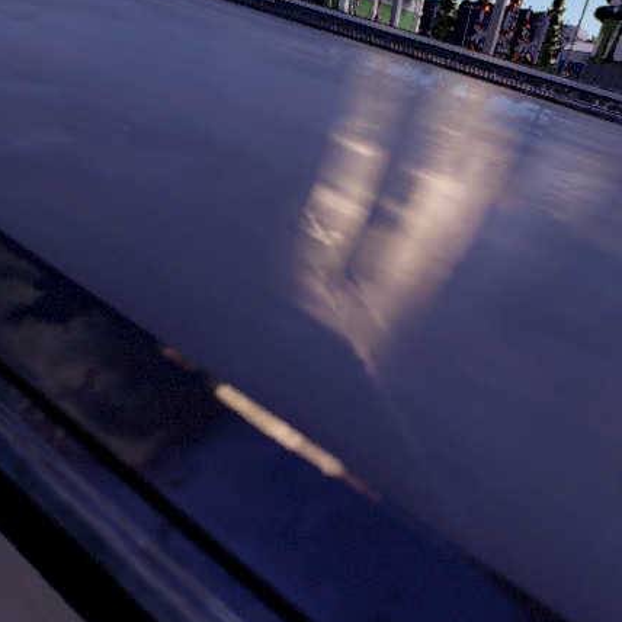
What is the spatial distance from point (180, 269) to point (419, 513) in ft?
0.77

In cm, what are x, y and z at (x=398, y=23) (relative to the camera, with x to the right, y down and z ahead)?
(1485, -4750, 7843)

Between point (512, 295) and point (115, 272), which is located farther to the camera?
point (512, 295)

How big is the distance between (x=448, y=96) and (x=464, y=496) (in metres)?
1.60

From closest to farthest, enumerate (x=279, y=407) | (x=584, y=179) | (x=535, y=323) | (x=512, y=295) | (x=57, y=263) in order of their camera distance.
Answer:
(x=279, y=407) → (x=57, y=263) → (x=535, y=323) → (x=512, y=295) → (x=584, y=179)

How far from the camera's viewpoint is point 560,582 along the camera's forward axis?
191mm

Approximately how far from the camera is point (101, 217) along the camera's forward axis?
0.39 metres

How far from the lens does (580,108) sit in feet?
7.23

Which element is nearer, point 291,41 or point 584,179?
point 584,179

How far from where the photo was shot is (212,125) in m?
0.67

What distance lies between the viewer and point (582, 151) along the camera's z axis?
1.20 m

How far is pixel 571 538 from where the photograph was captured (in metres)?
0.21

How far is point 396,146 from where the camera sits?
0.81 metres

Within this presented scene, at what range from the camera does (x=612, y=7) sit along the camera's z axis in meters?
45.7

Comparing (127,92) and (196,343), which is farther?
(127,92)

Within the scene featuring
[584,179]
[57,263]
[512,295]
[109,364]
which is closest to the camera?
[109,364]

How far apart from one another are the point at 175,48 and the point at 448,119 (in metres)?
0.67

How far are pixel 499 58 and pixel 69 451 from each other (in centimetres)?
788

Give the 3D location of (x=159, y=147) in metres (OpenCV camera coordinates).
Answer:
(-0.17, -0.19, 0.55)

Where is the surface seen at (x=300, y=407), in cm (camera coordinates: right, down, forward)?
(-1, 5, 25)

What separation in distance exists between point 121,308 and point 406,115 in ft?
3.16

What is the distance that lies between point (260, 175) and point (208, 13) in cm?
195

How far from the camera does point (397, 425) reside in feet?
0.83
